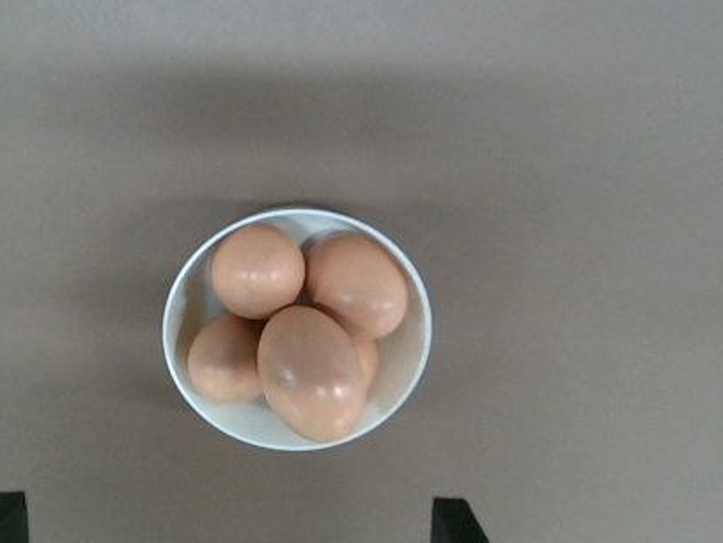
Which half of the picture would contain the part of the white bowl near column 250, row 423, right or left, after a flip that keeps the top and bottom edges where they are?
Right.

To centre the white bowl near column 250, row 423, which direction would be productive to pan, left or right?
Left.

